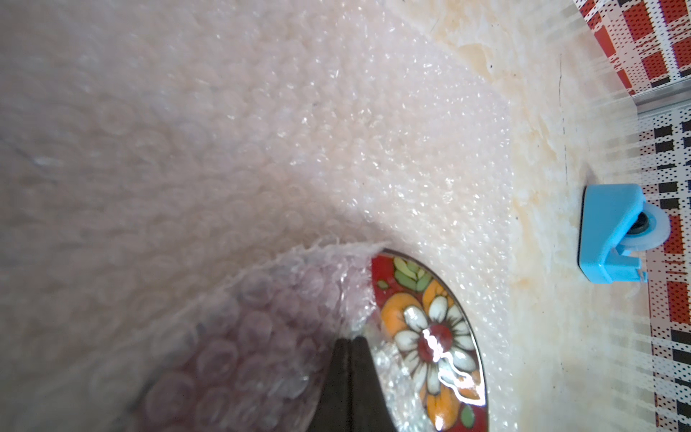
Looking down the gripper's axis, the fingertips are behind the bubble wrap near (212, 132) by 26 millimeters.
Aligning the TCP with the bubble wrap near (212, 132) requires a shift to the left.
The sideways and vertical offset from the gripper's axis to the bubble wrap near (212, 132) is 48 millimeters to the left and 73 millimeters up.
